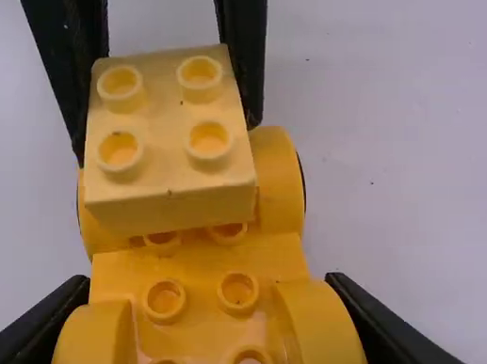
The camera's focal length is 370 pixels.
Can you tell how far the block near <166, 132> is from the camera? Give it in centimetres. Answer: 7.6
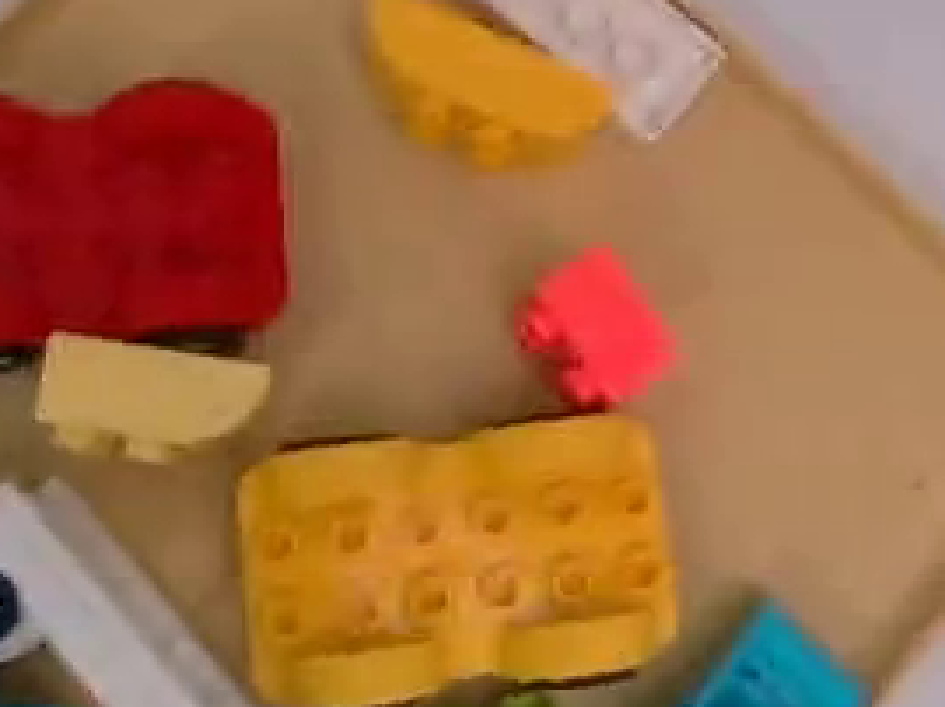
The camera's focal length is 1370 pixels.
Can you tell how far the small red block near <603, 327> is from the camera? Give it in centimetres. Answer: 31.3
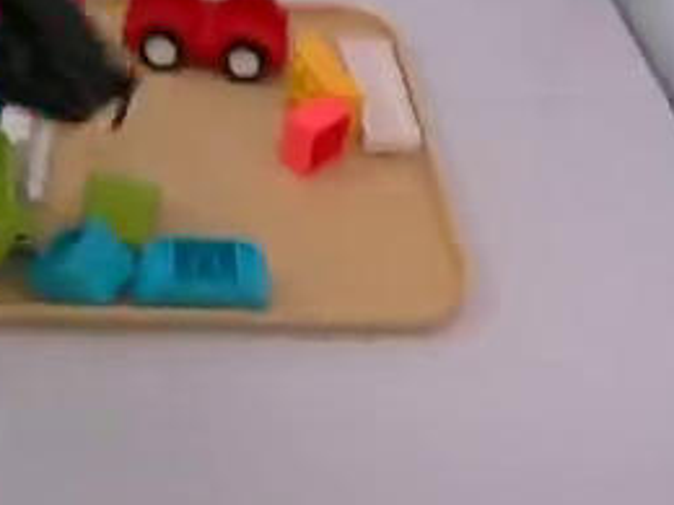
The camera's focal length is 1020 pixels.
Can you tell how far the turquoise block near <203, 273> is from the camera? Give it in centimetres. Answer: 46.3
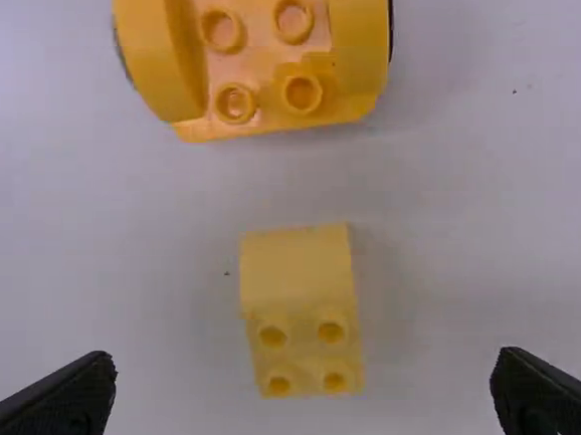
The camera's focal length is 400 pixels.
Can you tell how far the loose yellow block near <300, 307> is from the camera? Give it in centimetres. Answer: 10.9
